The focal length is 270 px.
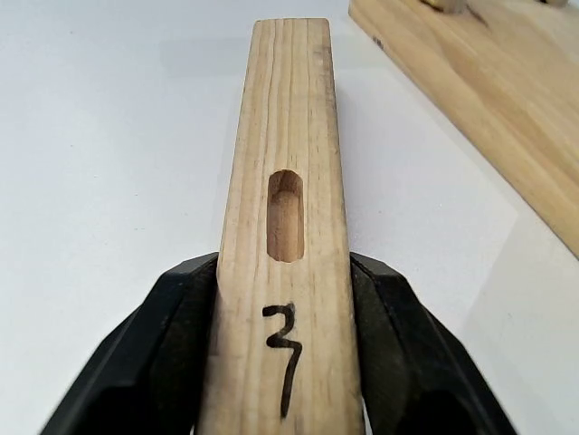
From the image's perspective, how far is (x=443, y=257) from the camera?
0.396 ft

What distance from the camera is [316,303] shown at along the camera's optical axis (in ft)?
0.250

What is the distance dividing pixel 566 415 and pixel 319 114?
143 millimetres

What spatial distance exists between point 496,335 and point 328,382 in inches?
3.14

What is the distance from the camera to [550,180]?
130 mm

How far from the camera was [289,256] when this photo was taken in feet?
0.297

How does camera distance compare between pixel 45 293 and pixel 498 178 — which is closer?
pixel 45 293

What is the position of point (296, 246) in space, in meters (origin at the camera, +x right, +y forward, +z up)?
(0.002, 0.092, -0.003)

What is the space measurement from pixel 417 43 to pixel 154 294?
0.716 feet

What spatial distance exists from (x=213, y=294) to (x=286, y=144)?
0.205 feet

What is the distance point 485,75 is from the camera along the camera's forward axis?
154 mm

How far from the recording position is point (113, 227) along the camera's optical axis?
0.119 m

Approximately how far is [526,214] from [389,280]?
119 mm

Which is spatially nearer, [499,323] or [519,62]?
[499,323]

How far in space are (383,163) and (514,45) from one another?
12.5 centimetres

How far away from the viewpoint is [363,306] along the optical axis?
0.073m

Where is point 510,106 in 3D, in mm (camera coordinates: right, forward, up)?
(116, 144, 69)

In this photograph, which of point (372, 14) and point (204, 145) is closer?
point (204, 145)

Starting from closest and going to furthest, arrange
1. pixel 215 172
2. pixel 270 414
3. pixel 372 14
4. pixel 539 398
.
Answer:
pixel 270 414 < pixel 539 398 < pixel 215 172 < pixel 372 14

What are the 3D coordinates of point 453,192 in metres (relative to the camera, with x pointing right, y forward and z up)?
(0.085, 0.141, 0.023)

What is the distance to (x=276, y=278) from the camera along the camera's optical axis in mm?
80

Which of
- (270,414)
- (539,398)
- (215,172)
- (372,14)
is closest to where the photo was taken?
(270,414)

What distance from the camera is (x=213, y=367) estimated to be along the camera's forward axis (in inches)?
2.72
